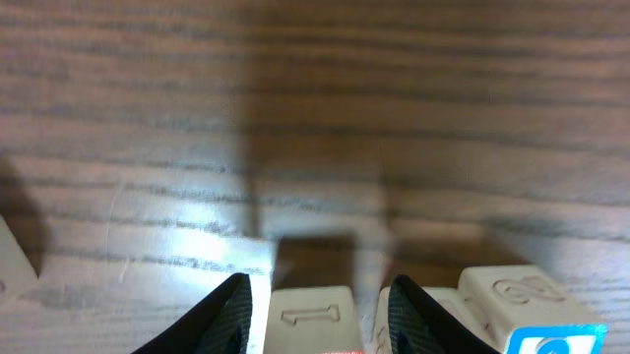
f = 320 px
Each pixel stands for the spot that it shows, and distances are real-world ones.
The distance from pixel (358, 271) to pixel (407, 177) is four centimetres.
Relative to the camera, pixel (515, 84) sits at a depth of ten centimetres.
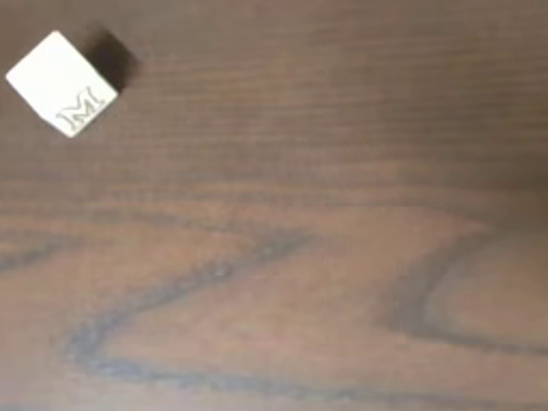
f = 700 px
The distance from pixel (375, 317) to pixel (78, 190) is fifteen centimetres.
Relative to the camera, pixel (41, 267) sits at a depth of thirty-two centimetres.
